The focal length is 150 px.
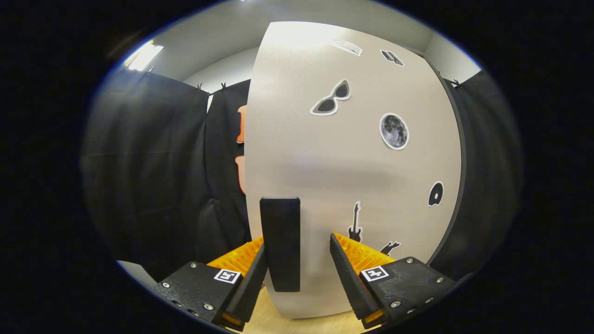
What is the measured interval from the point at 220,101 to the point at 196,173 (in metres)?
0.666

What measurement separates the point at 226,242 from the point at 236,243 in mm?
82

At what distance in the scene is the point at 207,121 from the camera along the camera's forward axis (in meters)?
0.951

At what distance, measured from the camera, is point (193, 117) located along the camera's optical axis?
84.1 centimetres

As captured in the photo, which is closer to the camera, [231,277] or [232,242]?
[231,277]

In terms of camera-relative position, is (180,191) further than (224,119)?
No

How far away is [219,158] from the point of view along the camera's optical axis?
35.42 inches

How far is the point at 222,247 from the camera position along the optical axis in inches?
33.77

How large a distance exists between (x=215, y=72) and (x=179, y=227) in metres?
1.658

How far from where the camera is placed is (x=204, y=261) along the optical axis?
27.94 inches

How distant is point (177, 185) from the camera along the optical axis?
0.706 m

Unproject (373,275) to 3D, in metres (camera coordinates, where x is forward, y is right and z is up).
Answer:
(0.062, 0.042, -0.069)

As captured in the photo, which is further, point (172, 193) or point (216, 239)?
point (216, 239)

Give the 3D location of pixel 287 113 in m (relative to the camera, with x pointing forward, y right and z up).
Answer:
(0.140, -0.014, 0.067)

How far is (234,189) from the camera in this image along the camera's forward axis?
867 mm

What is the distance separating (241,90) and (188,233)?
1.193 m

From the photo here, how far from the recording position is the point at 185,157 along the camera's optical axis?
0.776 metres

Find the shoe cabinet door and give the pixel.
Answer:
(325, 176)
